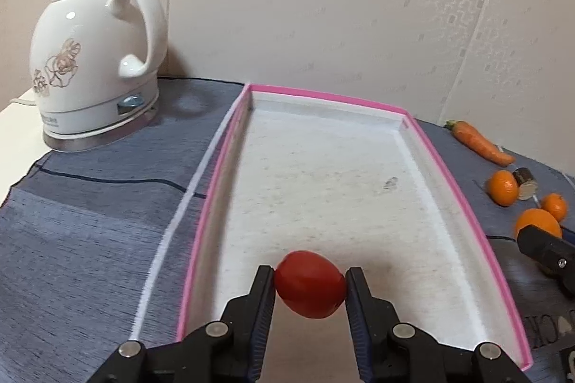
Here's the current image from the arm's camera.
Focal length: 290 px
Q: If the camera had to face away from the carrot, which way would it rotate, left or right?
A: left
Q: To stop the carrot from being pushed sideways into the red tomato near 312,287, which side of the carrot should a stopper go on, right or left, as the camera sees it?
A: left
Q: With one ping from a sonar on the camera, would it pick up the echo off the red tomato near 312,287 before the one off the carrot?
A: yes
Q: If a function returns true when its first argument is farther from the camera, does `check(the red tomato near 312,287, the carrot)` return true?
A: no
